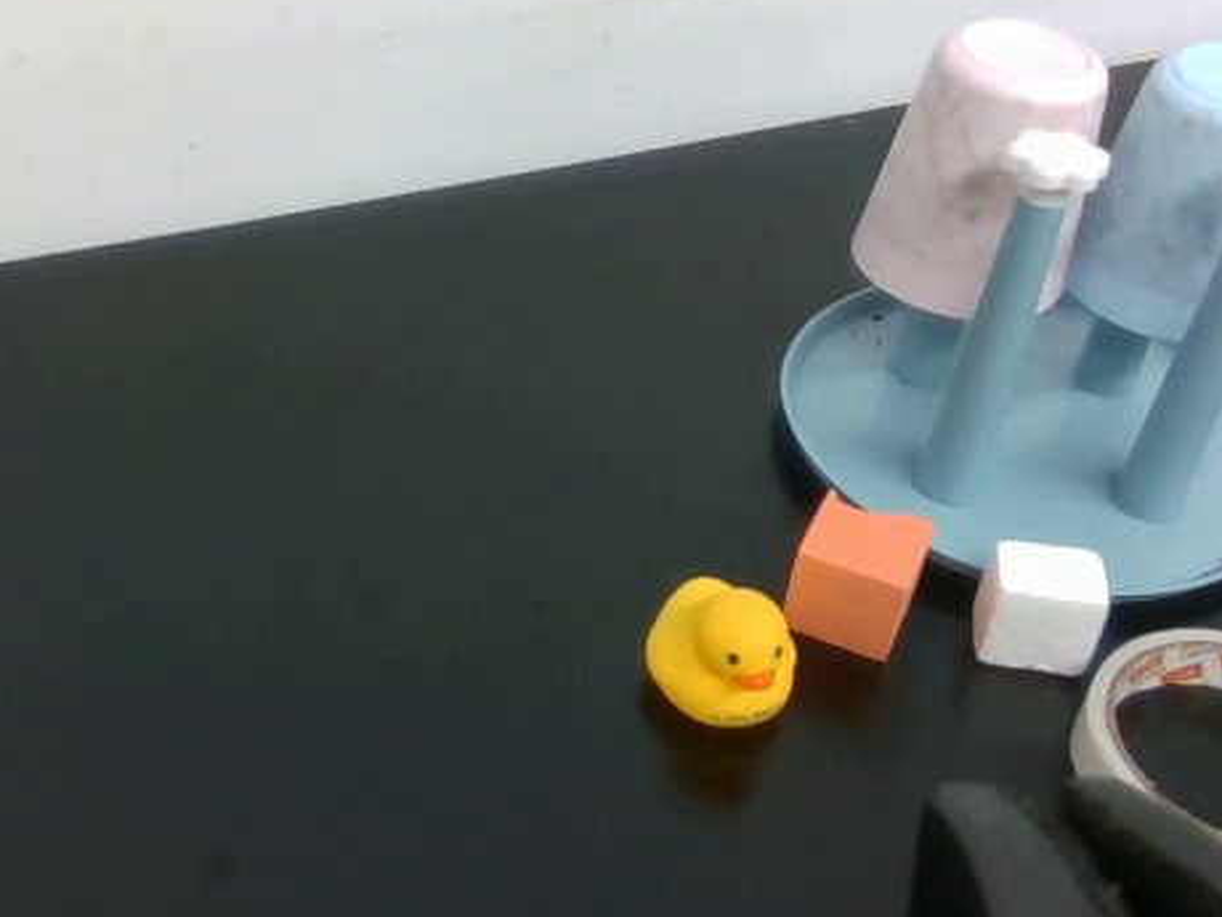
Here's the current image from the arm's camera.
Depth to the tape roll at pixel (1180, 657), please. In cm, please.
55 centimeters
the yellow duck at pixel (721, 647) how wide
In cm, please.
5 centimeters
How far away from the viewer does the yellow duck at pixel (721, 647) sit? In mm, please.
509 millimeters
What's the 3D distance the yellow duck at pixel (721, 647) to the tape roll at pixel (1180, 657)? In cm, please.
17 centimeters
